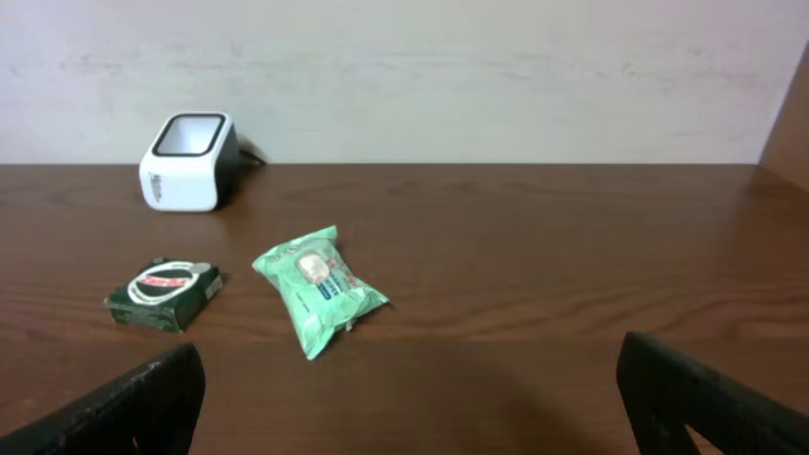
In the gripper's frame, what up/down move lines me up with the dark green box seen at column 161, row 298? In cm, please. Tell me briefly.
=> It's 11.3 centimetres down in the gripper's frame.
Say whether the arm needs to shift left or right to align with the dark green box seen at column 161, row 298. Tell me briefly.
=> Looks like left.
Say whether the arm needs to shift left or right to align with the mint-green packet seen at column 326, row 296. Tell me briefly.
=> Looks like left.
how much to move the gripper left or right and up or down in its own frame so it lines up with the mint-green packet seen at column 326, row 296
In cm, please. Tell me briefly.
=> Shift 5.8 centimetres left and 10.9 centimetres down.
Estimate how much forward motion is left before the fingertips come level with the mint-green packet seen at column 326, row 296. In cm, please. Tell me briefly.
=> Still 19.1 centimetres.
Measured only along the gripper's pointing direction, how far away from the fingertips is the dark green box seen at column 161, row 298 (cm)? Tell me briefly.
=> 19.3 centimetres or so.
